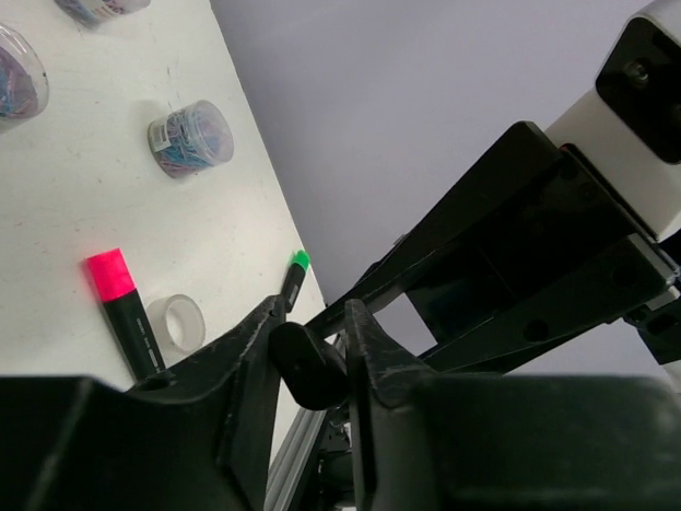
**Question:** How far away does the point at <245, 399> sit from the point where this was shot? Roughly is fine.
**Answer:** approximately 3in

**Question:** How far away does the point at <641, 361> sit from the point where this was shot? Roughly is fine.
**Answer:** approximately 26in

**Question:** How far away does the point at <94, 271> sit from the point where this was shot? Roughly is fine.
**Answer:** approximately 11in

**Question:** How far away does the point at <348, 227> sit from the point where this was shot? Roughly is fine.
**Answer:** approximately 28in

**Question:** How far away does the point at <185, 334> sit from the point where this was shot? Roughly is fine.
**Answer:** approximately 14in

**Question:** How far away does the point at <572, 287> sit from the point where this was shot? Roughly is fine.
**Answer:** approximately 6in

